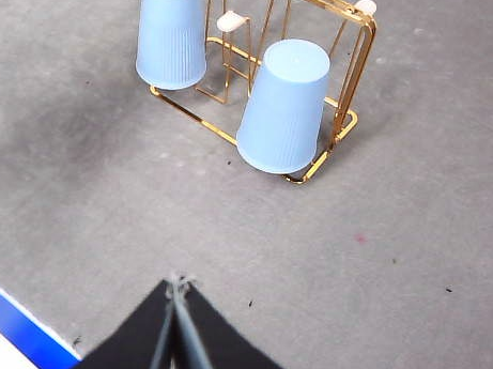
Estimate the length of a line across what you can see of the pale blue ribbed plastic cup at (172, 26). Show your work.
True size ~ 6.5 cm
Edge pixels: (139, 26), (203, 26)
Size in pixels = 203 - 139 = 64 px
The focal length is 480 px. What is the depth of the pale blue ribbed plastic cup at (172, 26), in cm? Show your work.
Depth = focal length * true size / size in pixels = 480 * 6.5 / 64 = 48.8 cm
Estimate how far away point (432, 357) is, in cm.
41.8
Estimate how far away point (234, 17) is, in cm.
44.3
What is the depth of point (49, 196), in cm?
51.3
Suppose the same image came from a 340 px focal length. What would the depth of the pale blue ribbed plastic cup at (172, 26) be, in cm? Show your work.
Depth = focal length * true size / size in pixels = 340 * 6.5 / 64 = 34.5 cm
